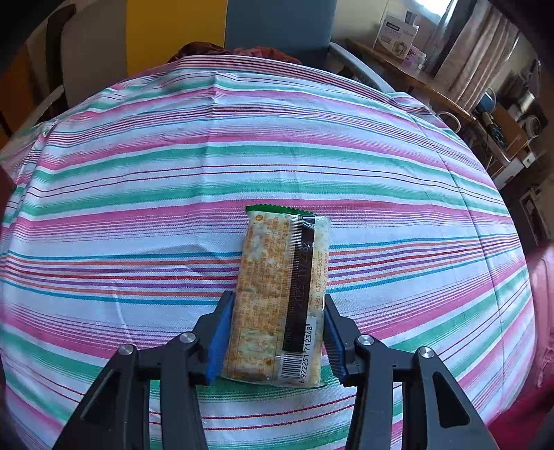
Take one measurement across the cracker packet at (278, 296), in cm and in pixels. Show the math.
Actual size ≈ 4.6 cm
Edge pixels: (236, 290), (323, 303)
Size in pixels = sqrt((323 - 236)^2 + (303 - 290)^2) = 88 px
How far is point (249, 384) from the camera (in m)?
0.10
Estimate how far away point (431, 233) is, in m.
0.17
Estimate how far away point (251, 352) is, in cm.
9.4
